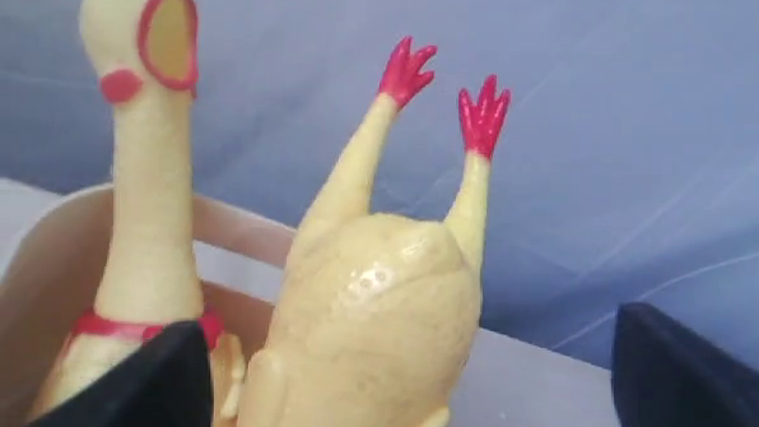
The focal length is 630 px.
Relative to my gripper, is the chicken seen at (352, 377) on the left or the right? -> left
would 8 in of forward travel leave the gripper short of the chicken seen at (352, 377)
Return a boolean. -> False
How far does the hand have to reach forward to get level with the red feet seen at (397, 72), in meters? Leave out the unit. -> 0.226
